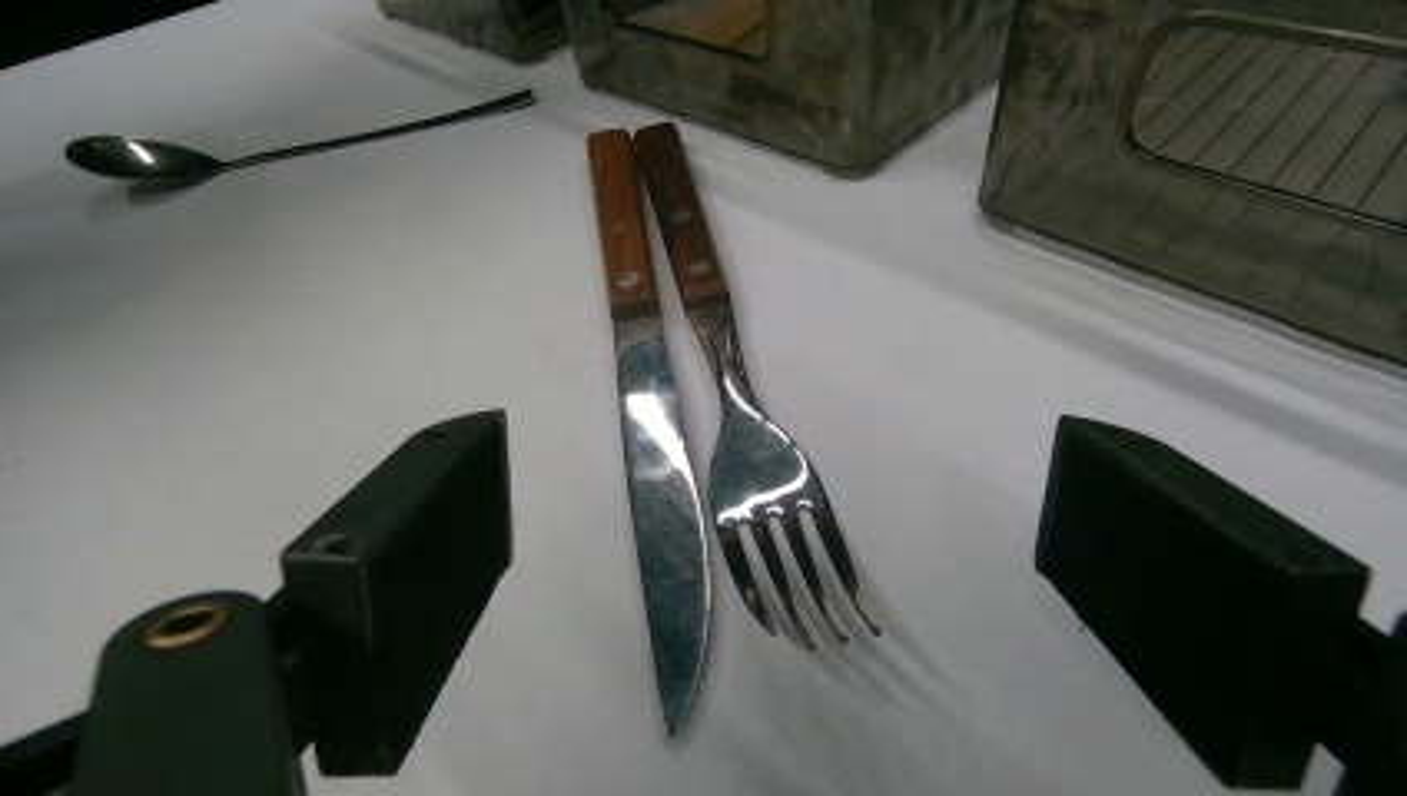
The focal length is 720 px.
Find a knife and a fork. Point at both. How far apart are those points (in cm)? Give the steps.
Knife: at (665, 509), depth ≈ 15.3 cm
Fork: at (764, 479), depth ≈ 15.5 cm
Offset across the image ≈ 2.2 cm
Depth offset = 15.5 - 15.3 = 0.2 cm
Straight-line distance = sqrt(offset across the image^2 + depth offset^2) = sqrt(2.2^2 + 0.2^2) = 2.2 cm
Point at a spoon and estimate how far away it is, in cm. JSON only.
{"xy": [114, 157], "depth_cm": 28.5}
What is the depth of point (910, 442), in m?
0.158
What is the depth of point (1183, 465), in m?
0.076
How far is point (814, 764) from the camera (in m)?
0.116
